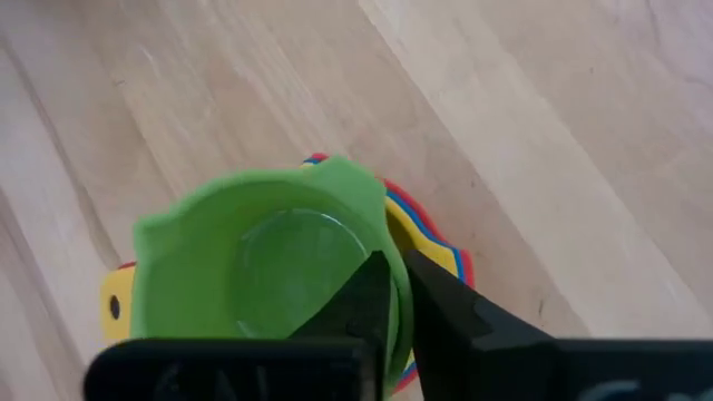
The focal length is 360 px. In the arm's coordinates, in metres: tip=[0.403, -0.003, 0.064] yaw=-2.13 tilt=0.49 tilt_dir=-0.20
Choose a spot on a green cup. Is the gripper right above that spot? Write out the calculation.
Green cup: pixel (251, 252)
Spot straight below the gripper: (405, 254)
Offset right in the image ≈ -0.048 m
Offset up in the image ≈ 0.003 m
Image right, in the arm's axes = (cos(yaw), sin(yaw)) = (cos(-2.13), sin(-2.13)) = (-0.531, -0.848)
Image up, in the arm's axes = (-sin(yaw), cos(yaw)) = (0.848, -0.531)
Move = offset right × image right + offset up × image up = -0.048 × (-0.531, -0.848) + 0.003 × (0.848, -0.531) = (0.028, 0.039) m
Target = tip + move = (0.403, -0.003) + (0.028, 0.039) = (0.431, 0.036) m
Distance to move = √(0.028² + 0.039²) = 0.048 m
Lined up (within 0.02 m)? 0.048 ≥ 0.02, so no
